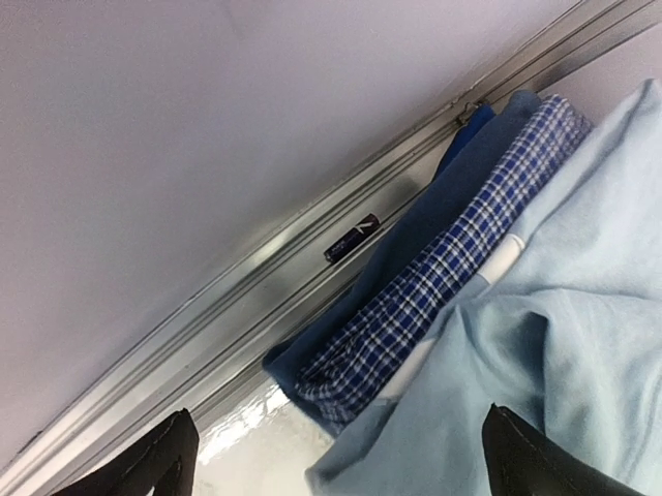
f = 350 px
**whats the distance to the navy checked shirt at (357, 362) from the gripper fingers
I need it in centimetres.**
~2.7 centimetres.

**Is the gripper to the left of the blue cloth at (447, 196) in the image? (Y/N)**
Y.

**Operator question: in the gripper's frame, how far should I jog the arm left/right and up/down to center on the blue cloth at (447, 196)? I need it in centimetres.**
4.6 centimetres right / 5.0 centimetres up.

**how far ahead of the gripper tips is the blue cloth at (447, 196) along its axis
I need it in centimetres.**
~8.0 centimetres.

